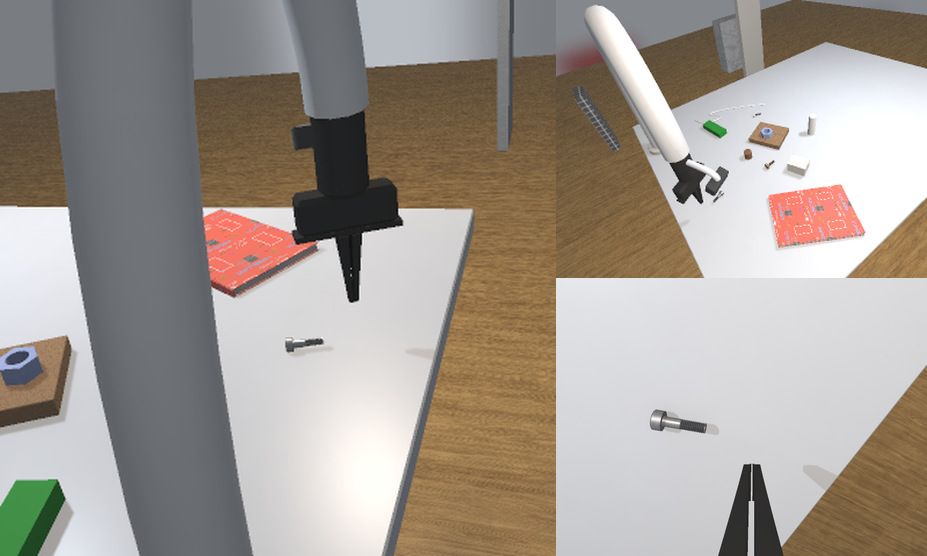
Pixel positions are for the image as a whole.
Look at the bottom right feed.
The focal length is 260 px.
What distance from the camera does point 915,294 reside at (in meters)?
0.161

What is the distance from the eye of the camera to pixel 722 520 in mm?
236

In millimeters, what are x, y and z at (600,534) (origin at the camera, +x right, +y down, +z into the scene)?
(-133, 111, 251)

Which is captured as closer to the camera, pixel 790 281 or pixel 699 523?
pixel 790 281

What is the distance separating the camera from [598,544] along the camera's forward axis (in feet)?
0.839

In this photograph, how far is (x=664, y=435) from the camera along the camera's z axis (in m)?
0.208

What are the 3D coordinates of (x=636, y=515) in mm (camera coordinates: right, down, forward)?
(-94, 89, 240)

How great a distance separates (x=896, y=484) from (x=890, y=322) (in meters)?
1.154

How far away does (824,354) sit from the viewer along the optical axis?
0.583 feet

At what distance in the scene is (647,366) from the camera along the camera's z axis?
0.620ft

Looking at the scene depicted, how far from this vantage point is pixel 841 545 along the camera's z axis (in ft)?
4.090

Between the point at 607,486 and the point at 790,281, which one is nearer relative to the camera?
the point at 790,281

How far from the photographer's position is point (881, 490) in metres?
1.121

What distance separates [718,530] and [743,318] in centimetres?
18.4

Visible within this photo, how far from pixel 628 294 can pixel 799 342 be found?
0.116 meters

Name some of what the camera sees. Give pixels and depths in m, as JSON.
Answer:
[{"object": "bolt", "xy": [665, 420], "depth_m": 0.191}]

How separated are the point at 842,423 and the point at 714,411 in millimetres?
97
